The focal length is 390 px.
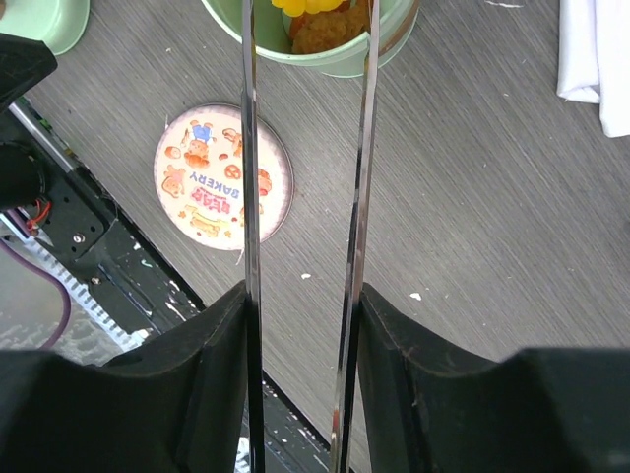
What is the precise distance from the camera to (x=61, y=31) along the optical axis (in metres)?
0.333

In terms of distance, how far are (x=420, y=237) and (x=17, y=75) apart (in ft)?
0.975

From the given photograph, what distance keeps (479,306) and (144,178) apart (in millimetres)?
345

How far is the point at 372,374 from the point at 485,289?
284 mm

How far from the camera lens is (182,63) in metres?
0.336

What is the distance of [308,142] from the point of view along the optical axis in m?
0.336

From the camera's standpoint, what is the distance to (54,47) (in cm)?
34.5

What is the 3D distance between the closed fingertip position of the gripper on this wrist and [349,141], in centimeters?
20.9

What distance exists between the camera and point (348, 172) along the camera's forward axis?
0.338 metres

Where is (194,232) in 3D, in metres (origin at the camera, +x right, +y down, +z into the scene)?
(-0.112, -0.009, 0.375)

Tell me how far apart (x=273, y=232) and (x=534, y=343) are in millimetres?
263

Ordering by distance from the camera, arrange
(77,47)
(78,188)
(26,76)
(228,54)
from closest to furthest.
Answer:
1. (26,76)
2. (228,54)
3. (77,47)
4. (78,188)

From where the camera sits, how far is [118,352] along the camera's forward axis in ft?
1.546

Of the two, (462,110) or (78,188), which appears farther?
(78,188)

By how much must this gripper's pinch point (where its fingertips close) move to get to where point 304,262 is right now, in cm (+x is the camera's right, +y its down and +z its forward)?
(-0.3, 0.3, 22.7)

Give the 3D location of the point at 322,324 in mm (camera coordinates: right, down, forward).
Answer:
(13, 86, 397)

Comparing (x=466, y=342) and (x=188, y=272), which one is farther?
(x=188, y=272)

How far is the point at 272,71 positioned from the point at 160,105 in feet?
0.366

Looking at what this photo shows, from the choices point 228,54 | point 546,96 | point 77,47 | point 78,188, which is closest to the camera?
point 546,96

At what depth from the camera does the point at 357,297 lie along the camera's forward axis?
0.412 ft

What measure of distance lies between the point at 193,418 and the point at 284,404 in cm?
40.7

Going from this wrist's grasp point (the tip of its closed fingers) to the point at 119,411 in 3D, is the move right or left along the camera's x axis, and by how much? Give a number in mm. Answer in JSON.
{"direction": "left", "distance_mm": 23}

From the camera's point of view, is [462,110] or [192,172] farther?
[192,172]

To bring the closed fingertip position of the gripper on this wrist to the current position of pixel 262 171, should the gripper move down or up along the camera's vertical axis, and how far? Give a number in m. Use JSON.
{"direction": "up", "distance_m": 0.078}

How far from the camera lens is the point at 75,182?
400mm

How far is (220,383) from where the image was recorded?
90mm

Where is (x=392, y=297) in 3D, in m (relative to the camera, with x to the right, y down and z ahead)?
(0.079, 0.053, 0.369)
